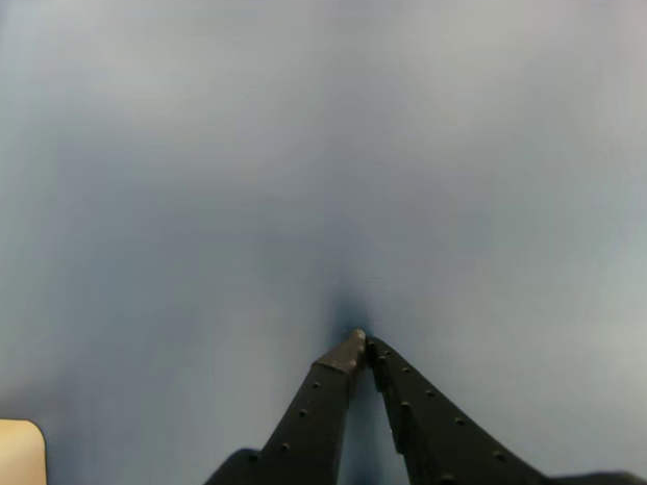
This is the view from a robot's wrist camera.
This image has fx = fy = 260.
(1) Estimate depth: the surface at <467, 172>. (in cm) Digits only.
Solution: 11.9
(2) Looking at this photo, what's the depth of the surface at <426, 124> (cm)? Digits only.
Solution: 12.3
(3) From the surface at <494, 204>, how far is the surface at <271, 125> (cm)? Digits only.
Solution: 11.1
